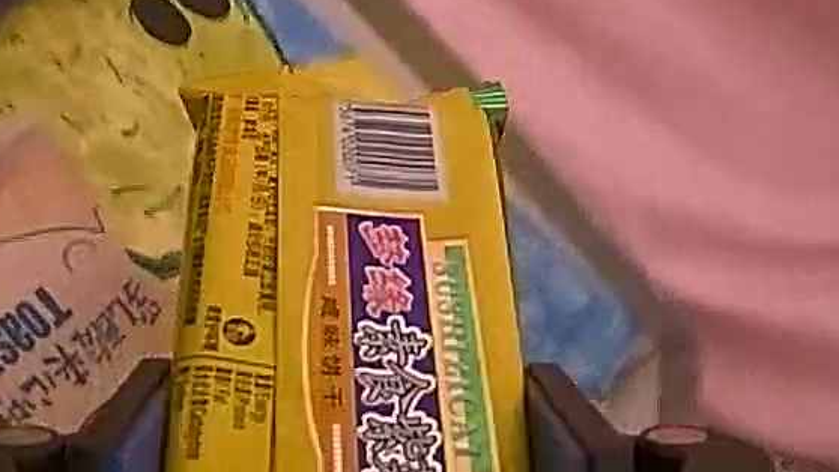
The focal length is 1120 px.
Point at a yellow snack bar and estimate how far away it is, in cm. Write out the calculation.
Pixel: (349, 451)
Opposite edges: (172, 371), (521, 363)
Span in pixels = √((521 − 172)² + (371 − 363)²) = 349 px
Actual span ≈ 4.4 cm
Depth = focal length × actual span / span in pixels = 1120 × 4.4 / 349 = 14.1 cm
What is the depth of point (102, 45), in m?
0.28
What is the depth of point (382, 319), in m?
0.14
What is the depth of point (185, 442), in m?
0.13
